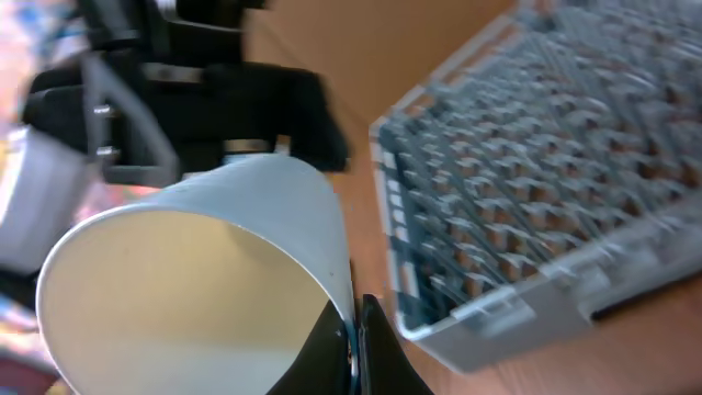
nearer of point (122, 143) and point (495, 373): Point (122, 143)
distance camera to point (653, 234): 28.4 cm
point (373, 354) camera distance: 6.8 cm
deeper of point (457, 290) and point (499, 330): Point (457, 290)
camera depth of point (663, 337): 30.8 cm
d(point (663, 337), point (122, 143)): 43.6 cm
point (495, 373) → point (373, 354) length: 39.7 cm
